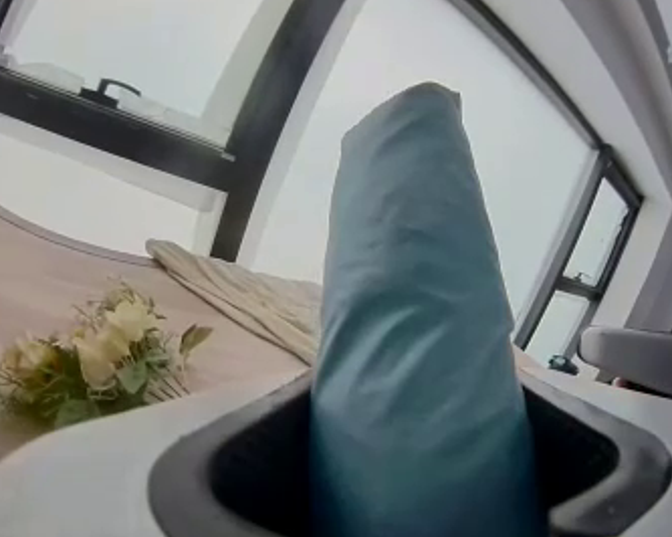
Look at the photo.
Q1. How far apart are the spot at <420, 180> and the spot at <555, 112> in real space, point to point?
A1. The spot at <420, 180> and the spot at <555, 112> sit about 162.2 centimeters from each other.

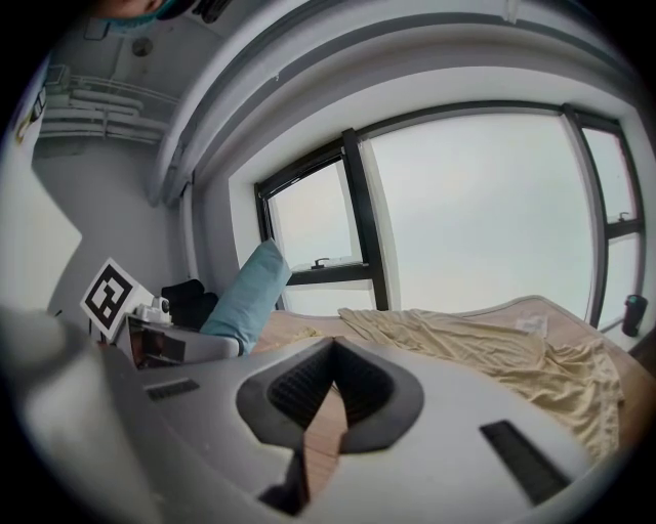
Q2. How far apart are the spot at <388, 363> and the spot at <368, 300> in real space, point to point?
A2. The spot at <388, 363> and the spot at <368, 300> sit about 98.9 centimeters from each other.

